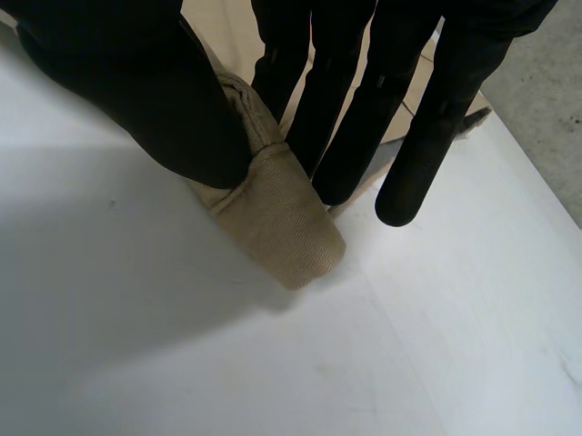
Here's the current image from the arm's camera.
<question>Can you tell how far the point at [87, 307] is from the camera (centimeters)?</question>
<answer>roughly 9.7 centimeters</answer>
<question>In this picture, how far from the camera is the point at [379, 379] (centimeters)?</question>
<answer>roughly 14.4 centimeters</answer>
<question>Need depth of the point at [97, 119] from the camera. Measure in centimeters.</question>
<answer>roughly 12.8 centimeters</answer>
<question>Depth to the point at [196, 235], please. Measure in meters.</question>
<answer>roughly 0.128 meters</answer>
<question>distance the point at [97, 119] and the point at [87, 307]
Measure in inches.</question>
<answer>roughly 2.7 inches</answer>
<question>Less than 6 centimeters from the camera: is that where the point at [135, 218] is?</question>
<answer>nope</answer>
